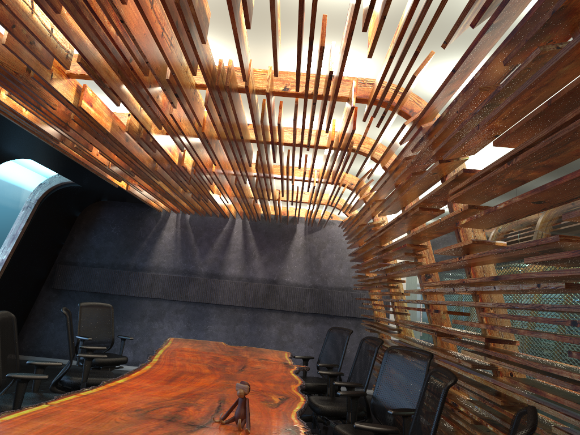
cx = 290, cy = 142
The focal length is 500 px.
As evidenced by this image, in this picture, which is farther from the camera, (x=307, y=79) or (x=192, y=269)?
(x=192, y=269)

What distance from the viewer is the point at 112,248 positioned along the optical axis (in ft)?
32.0

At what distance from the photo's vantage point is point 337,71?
3308 mm

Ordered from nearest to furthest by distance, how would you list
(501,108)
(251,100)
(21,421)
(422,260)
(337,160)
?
(501,108) < (21,421) < (251,100) < (422,260) < (337,160)

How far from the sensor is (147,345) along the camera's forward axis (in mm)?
9224

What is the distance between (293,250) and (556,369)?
770cm

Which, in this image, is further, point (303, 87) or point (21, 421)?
point (303, 87)

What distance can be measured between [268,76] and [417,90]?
1871mm

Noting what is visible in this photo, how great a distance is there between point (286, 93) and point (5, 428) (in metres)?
2.70

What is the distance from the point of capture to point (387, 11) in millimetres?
2404

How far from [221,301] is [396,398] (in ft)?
18.8

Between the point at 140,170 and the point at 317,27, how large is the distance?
367 centimetres

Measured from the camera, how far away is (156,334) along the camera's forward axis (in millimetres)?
9282

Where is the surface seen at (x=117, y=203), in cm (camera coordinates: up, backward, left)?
(-122, -1000, 347)

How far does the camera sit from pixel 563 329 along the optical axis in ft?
13.1

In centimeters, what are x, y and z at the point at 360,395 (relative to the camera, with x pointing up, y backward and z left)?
(-221, -434, -62)

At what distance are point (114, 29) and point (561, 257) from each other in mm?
2502

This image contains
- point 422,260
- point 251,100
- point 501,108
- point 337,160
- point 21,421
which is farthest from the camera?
point 337,160

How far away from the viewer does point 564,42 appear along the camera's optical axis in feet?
6.37

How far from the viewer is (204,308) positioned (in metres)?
9.42

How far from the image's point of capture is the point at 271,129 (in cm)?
427

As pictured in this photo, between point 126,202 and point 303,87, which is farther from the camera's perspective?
point 126,202

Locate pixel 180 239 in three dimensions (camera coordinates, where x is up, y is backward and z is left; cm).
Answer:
(-190, -980, 215)
